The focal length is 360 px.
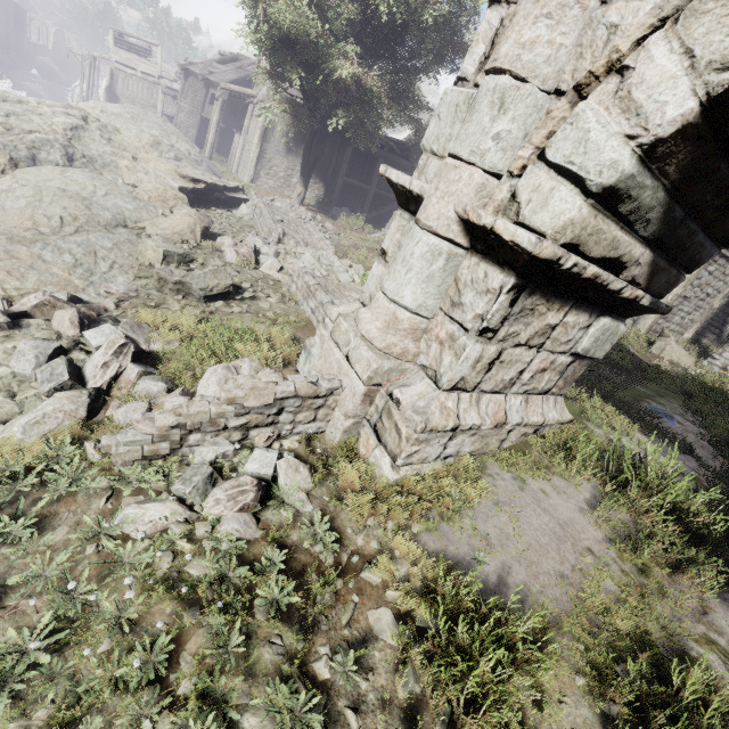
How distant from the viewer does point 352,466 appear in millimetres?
3705

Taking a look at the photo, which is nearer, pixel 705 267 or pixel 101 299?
pixel 101 299

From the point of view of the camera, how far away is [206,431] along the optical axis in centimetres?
348

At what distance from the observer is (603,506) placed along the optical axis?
3822 millimetres

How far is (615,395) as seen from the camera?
6.18 m

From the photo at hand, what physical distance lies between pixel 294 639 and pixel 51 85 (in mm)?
84819

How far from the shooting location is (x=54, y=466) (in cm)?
319

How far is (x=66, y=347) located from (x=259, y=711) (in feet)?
15.0

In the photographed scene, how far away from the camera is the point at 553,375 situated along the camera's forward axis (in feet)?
14.7

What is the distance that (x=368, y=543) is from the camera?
320 centimetres

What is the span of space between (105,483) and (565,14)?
5.08 metres

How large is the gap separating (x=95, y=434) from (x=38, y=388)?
3.53ft

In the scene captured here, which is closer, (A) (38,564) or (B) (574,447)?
(A) (38,564)

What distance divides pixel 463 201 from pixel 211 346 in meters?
3.65

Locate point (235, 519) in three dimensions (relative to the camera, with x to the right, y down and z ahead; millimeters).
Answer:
(-1045, 1257, 2947)

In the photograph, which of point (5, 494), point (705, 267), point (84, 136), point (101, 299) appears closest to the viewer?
point (5, 494)

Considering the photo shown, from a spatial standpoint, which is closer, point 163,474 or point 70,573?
point 70,573

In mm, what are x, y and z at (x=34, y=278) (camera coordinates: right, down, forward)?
(-4923, -1284, 5441)

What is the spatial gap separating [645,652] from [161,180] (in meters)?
14.8

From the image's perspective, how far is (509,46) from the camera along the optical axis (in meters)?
2.78

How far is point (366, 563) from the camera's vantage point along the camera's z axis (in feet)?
9.80

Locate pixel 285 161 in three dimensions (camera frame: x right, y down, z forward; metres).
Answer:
(-5.21, -13.39, 24.00)

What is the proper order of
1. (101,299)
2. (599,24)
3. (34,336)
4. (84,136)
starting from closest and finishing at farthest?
(599,24)
(34,336)
(101,299)
(84,136)
